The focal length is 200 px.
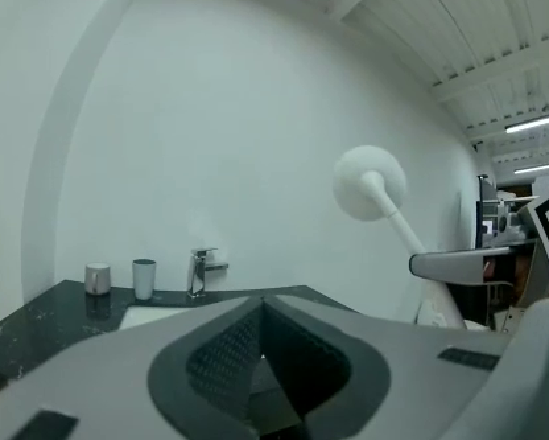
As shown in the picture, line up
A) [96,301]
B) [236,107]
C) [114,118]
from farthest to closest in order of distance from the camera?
[236,107]
[114,118]
[96,301]

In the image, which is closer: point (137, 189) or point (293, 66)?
point (137, 189)

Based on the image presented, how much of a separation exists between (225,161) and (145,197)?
1.144 ft

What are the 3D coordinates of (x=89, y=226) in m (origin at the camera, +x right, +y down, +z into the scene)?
(-0.682, 0.044, 0.574)

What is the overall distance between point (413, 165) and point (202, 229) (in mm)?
1689

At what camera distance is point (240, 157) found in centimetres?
82.4

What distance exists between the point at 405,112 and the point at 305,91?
1121mm

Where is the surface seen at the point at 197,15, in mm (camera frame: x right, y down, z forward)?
(-384, -1035, 664)

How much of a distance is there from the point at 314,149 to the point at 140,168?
82.1 cm

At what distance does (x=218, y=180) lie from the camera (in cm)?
78.8

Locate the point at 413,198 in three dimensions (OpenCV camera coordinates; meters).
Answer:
(1.145, -0.148, 1.469)

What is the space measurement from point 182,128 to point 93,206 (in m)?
0.465

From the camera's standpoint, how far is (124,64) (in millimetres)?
559

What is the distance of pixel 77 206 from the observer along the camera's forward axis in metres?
0.545

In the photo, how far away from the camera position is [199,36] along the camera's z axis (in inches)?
27.03

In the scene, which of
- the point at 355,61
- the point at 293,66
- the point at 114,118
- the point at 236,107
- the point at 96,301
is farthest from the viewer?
the point at 355,61

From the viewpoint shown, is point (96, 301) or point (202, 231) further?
point (202, 231)

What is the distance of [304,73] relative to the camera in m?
0.952

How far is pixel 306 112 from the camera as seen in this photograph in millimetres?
967

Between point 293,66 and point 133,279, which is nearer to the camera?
point 133,279

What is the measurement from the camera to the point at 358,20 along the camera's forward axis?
3.887 feet

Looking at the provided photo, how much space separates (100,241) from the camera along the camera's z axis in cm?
59.9

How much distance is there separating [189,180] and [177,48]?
0.634m
